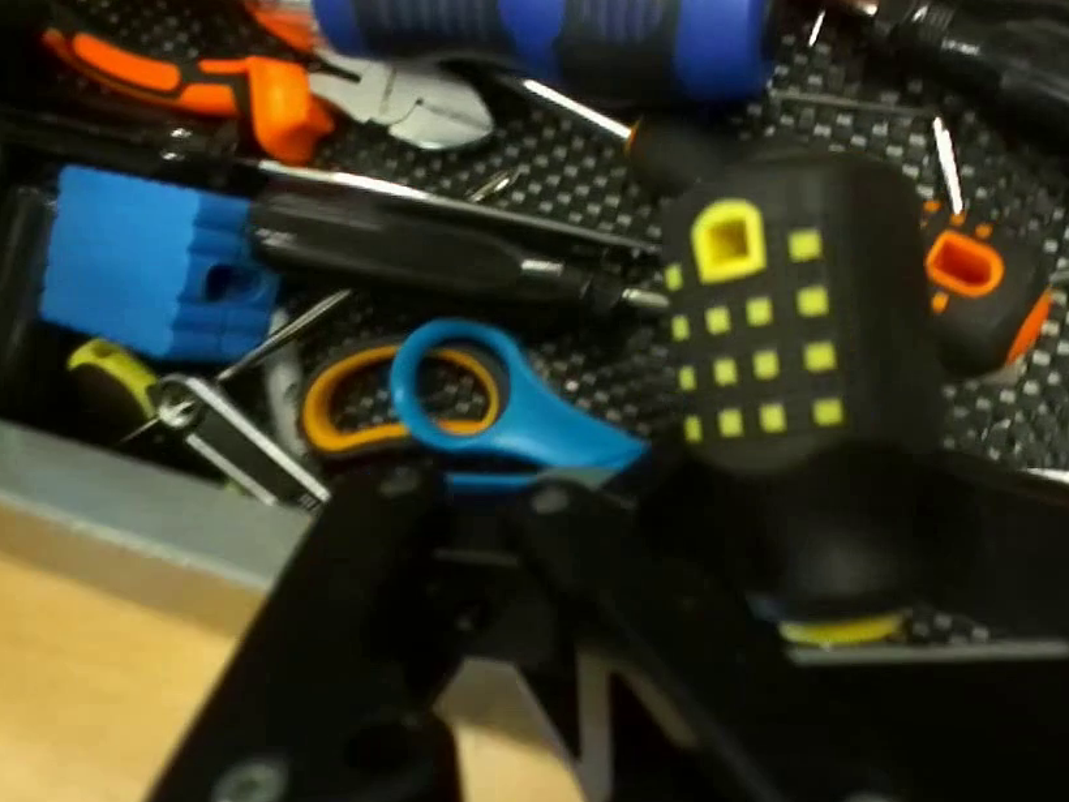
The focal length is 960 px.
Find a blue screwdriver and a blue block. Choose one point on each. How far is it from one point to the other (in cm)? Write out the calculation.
Blue screwdriver: pixel (544, 5), depth ≈ 22.2 cm
Blue block: pixel (154, 266), depth ≈ 27.6 cm
Difference across the image ≈ 13.1 cm
Depth difference = 27.6 - 22.2 = 5.4 cm
Straight-line distance = √(difference across the image² + depth difference²) = √(13.1² + 5.4²) = 14.2 cm
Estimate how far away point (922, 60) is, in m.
0.227
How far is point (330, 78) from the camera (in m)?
0.277
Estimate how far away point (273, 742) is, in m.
0.079
